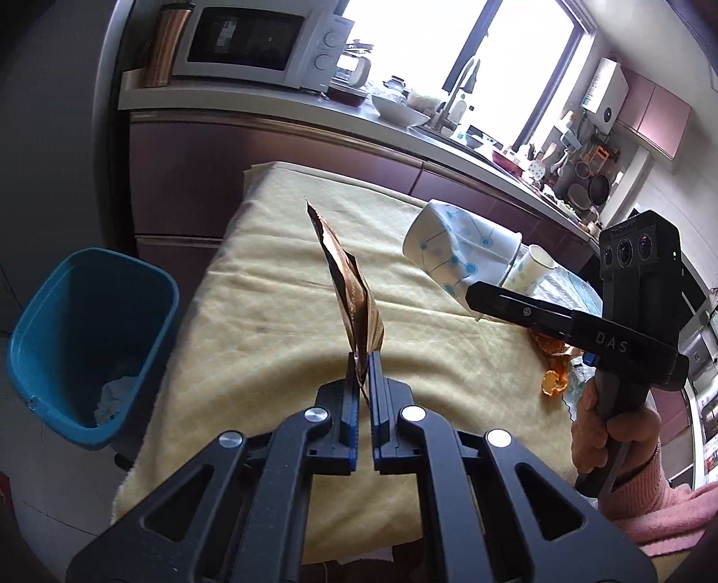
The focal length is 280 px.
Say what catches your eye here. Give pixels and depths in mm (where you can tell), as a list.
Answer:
- blue plastic bin (90, 340)
- counter (269, 112): 439 mm
- crinkled copper foil wrapper (348, 282): 109 mm
- table (278, 314): 192 mm
- microwave (255, 43)

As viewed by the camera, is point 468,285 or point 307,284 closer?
point 468,285

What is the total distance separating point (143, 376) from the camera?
15.5 cm

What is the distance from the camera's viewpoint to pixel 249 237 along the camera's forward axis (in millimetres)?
235

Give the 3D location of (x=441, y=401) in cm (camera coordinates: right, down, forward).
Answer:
(6.0, 8.3, 18.9)

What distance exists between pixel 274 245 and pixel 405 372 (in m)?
0.157

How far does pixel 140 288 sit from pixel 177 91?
1.321 ft

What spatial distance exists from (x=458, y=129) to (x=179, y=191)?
119.9 cm

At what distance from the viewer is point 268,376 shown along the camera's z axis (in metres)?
0.155

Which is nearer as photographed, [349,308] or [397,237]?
[349,308]

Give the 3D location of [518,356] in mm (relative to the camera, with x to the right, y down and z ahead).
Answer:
(176, 74, 267)

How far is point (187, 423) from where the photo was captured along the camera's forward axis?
0.377 feet

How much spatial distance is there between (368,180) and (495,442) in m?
0.649

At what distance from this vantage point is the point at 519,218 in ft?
2.950

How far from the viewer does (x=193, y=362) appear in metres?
0.141

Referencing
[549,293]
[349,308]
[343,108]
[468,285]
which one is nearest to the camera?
[349,308]

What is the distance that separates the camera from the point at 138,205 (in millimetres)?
467

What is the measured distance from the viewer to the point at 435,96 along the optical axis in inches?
35.58
